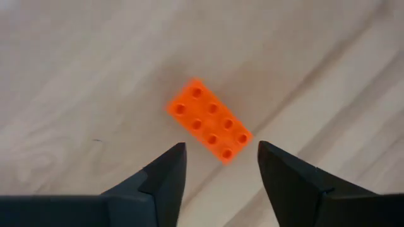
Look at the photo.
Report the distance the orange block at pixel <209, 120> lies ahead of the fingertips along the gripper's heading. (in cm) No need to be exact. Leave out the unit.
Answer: 4
